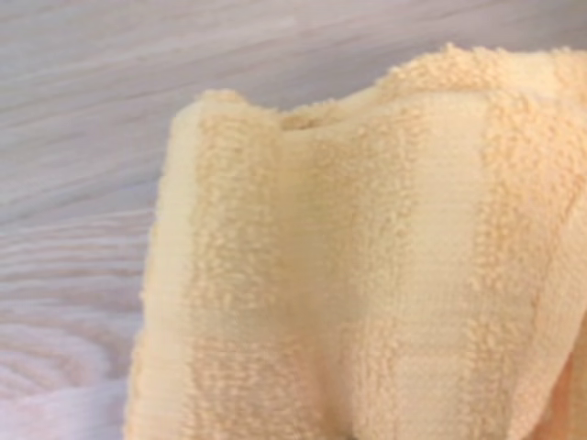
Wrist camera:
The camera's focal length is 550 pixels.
> Guess how far pixel x=1, y=328 is from the lens. Report lengths in meters. A rough figure will do. Reply in plain English.
Roughly 0.16 m.
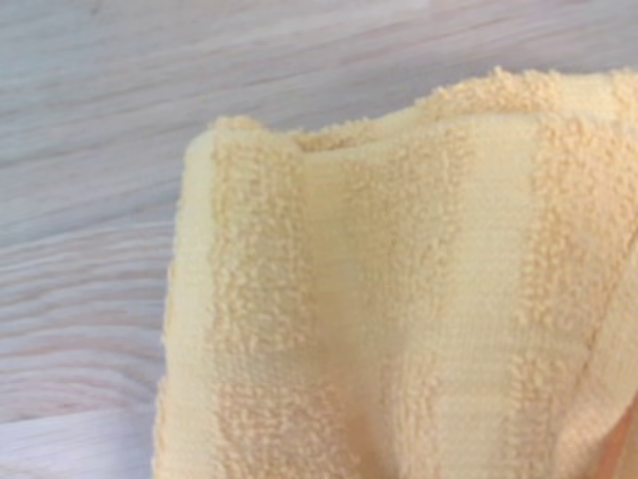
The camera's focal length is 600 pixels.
> Guess how far pixel x=38, y=367 is from the lens. Report lengths in meters. A rough figure will do. Reply in plain English.
Roughly 0.17 m.
